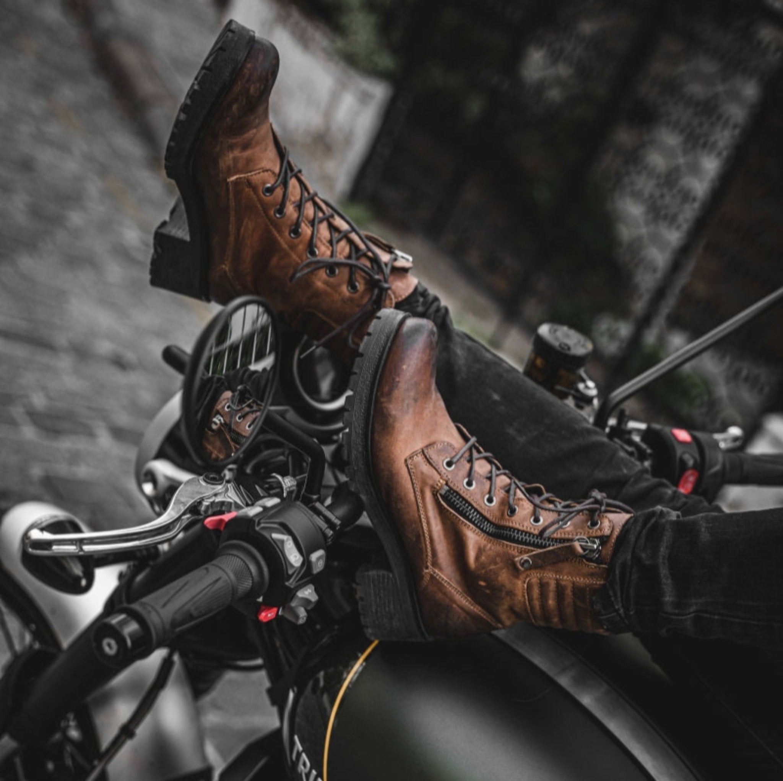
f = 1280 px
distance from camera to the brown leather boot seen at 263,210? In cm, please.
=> 115.8 cm.
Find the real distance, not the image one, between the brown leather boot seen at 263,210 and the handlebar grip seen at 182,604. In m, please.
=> 0.446 m.
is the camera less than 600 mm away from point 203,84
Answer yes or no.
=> No.
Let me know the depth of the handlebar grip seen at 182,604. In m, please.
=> 0.830 m.
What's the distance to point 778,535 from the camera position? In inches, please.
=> 36.4 in.
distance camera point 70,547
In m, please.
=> 1.019 m.
